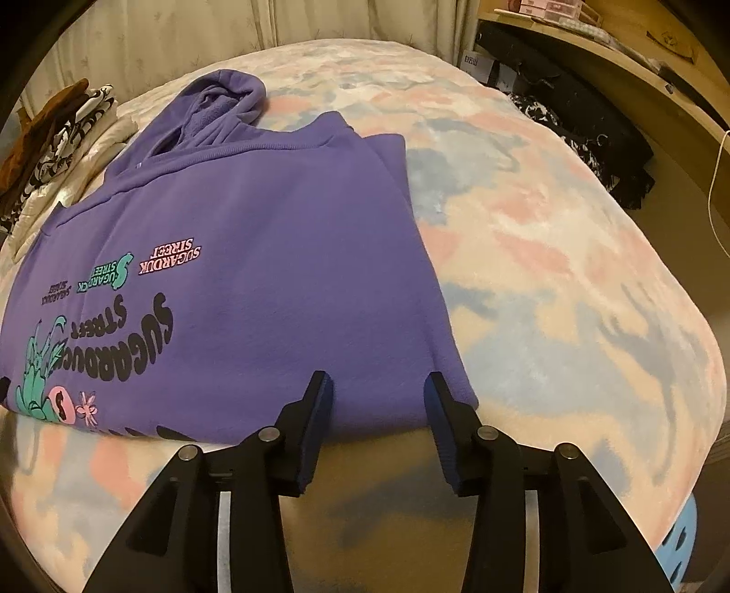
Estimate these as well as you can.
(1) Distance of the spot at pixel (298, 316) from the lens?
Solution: 13.5 cm
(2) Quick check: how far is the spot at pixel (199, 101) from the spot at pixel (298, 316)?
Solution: 44.1 cm
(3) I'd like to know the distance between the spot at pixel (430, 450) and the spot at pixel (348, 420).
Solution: 4.1 cm
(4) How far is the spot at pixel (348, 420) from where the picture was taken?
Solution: 11.4 cm
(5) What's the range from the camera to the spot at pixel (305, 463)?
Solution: 7.0 cm
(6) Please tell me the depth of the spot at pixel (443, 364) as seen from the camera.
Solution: 12.6 cm
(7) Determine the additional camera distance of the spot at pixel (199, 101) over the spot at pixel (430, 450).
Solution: 18.5 cm
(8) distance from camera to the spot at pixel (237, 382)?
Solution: 11.8 cm
